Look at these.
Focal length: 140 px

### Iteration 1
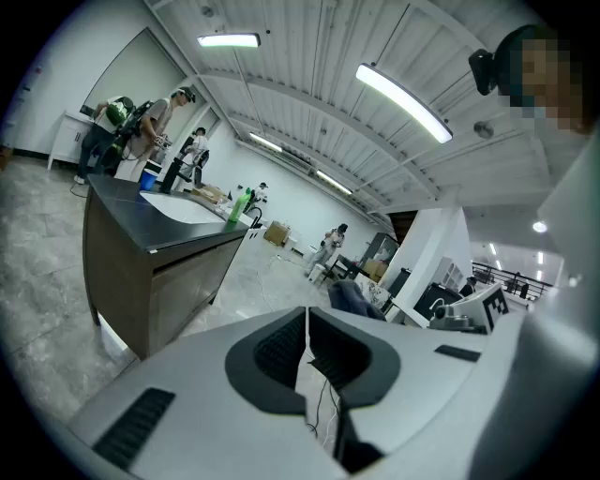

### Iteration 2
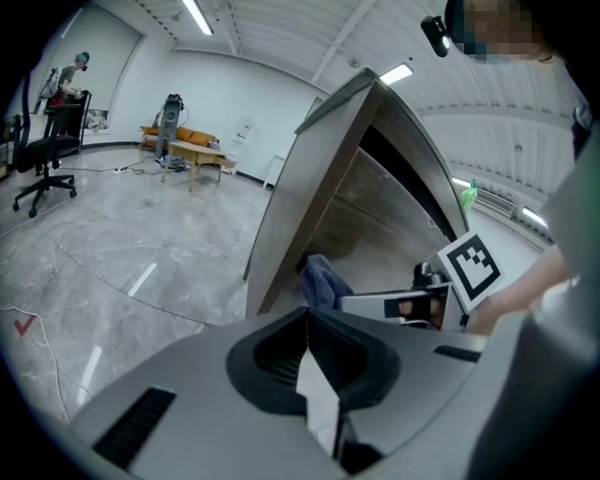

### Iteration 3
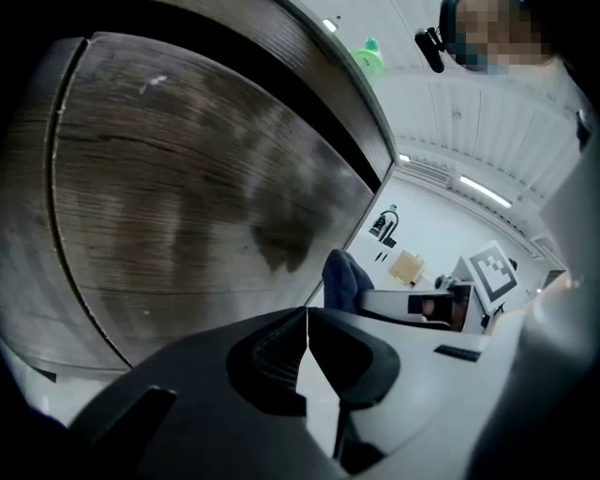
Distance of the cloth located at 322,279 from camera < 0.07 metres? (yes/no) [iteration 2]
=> No
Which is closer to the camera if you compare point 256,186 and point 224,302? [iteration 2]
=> Point 224,302 is the nearer one.
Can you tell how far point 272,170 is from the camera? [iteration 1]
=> 4.62 metres.
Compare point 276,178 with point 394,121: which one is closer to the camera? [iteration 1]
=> Point 394,121 is nearer the lens.
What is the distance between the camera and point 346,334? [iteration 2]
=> It's roughly 0.07 metres from the lens.
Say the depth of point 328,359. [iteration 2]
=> Maybe 0.08 metres.
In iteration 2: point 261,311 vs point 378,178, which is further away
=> The more distant is point 261,311.
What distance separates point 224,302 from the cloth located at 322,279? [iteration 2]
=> Approximately 0.59 metres.
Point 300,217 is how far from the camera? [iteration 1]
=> About 4.73 metres.
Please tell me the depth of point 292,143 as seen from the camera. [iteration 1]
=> It's 3.43 metres away.
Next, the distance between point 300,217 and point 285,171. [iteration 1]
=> About 1.71 metres, straight-line.
